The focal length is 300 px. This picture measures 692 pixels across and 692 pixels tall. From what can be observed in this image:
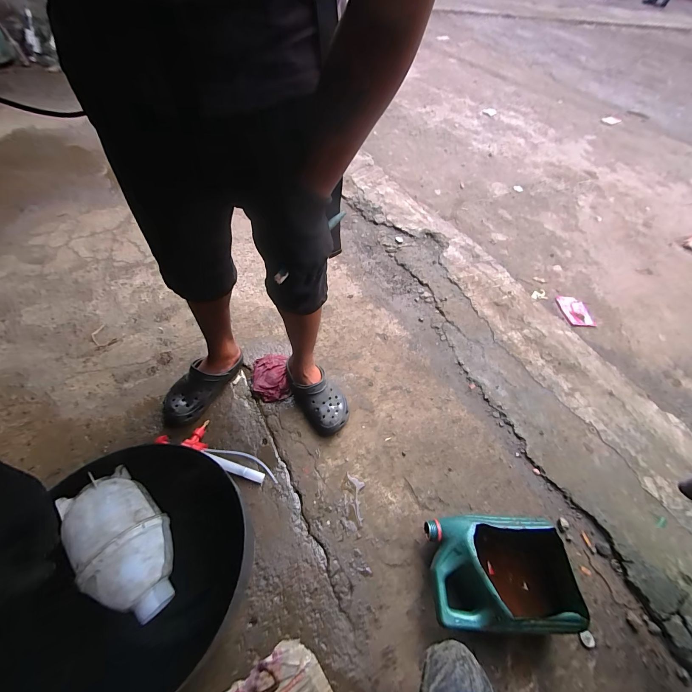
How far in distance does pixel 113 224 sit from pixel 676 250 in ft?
8.932

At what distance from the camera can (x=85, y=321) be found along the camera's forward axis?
3.232 ft

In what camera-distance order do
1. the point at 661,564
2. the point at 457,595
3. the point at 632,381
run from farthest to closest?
the point at 632,381
the point at 661,564
the point at 457,595

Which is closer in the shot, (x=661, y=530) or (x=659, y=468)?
(x=661, y=530)

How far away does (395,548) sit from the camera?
0.674m

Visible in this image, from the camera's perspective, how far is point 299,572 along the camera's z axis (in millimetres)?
635

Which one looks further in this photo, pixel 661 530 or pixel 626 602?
pixel 661 530

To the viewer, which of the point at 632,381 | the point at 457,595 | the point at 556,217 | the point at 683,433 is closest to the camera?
the point at 457,595

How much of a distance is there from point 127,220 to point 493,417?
164.7cm

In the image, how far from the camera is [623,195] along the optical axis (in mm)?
1790

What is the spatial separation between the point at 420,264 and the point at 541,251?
24.63 inches

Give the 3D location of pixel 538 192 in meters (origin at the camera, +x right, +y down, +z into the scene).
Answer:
(1.121, -0.893, 1.726)

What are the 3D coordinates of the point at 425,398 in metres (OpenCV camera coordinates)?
(0.250, 0.164, 0.933)

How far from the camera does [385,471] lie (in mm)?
775

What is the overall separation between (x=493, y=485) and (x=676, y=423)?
2.121 feet

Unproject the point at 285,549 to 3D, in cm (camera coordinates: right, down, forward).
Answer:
(-13.4, 45.2, 65.7)

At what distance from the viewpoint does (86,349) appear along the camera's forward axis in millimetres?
917

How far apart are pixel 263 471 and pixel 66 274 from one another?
1077 mm

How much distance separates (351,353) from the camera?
3.277ft

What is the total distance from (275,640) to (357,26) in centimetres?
92.4

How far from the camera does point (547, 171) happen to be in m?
1.911

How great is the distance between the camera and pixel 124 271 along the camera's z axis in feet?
3.681

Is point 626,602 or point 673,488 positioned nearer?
point 626,602
